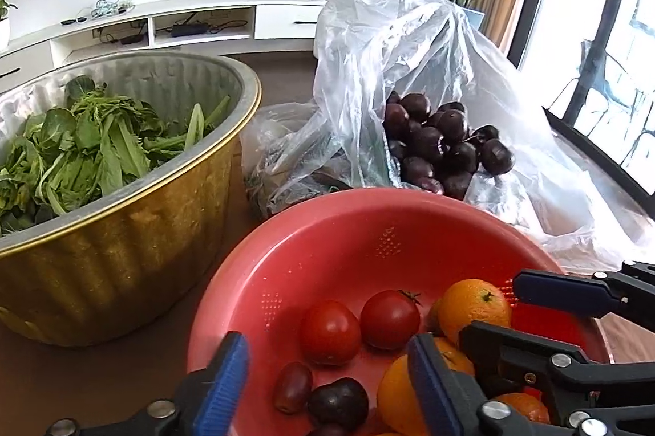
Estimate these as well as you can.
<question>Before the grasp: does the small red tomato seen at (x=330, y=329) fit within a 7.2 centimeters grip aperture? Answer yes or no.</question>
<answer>yes</answer>
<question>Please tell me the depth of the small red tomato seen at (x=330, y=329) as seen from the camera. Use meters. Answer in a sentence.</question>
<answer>The depth of the small red tomato seen at (x=330, y=329) is 0.165 meters.</answer>
